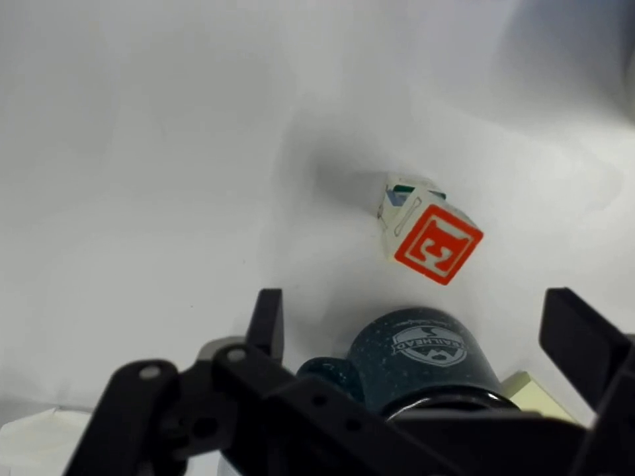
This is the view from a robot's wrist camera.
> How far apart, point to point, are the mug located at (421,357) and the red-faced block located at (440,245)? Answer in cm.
8.4
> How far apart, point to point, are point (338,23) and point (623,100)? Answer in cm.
17.1
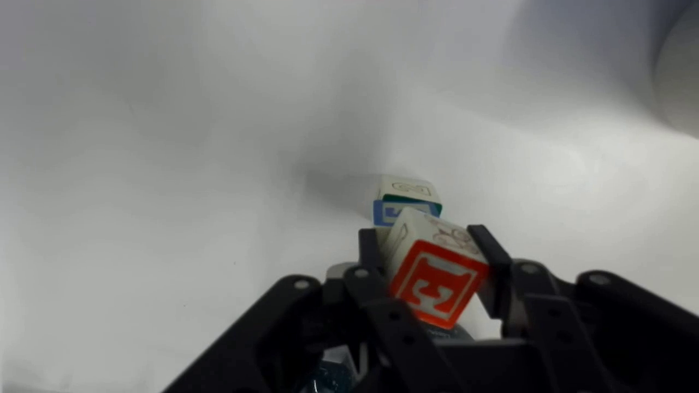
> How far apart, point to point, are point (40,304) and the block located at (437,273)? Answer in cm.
26.9
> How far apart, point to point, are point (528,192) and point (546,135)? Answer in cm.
3.3
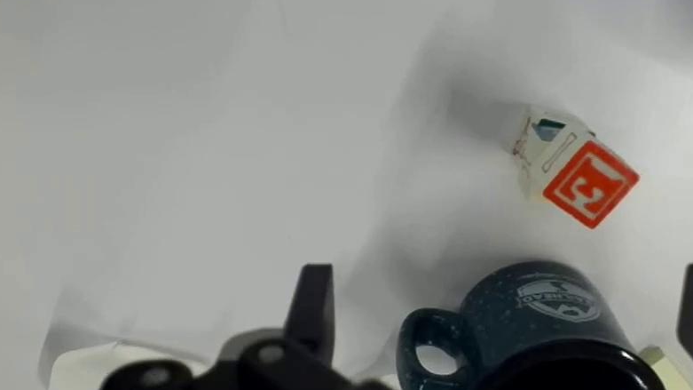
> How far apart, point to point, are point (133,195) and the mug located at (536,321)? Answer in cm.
23.3
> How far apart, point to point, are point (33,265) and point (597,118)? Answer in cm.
33.8
